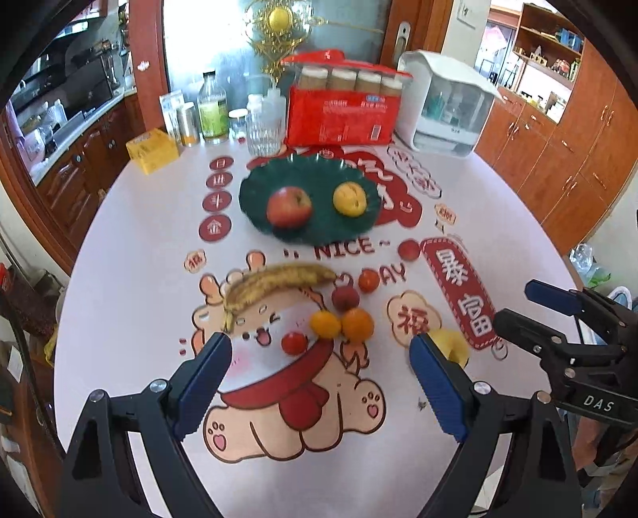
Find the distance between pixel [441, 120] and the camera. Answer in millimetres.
roughly 501 millimetres
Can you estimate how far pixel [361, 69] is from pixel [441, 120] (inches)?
roughly 9.9 inches
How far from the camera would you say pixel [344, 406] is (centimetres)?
roughly 24.1 centimetres
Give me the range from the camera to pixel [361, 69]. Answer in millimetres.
roughly 410 millimetres
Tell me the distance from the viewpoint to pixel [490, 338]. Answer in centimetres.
roughly 29.9 centimetres
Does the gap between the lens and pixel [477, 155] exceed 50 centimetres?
yes
